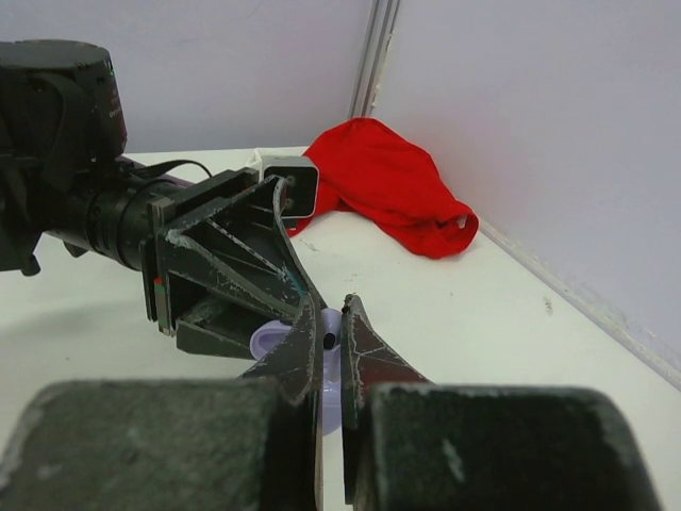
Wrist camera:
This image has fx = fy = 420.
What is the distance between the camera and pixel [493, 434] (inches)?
The camera is 1.2 inches from pixel [493, 434].
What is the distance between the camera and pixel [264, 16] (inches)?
The camera is 23.8 inches from pixel [264, 16].
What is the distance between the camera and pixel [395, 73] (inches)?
The camera is 27.8 inches from pixel [395, 73].
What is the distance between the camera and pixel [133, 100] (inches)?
The camera is 23.2 inches from pixel [133, 100].
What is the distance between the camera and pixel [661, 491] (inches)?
The camera is 12.9 inches from pixel [661, 491].
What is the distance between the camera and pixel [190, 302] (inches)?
The camera is 8.4 inches from pixel [190, 302].
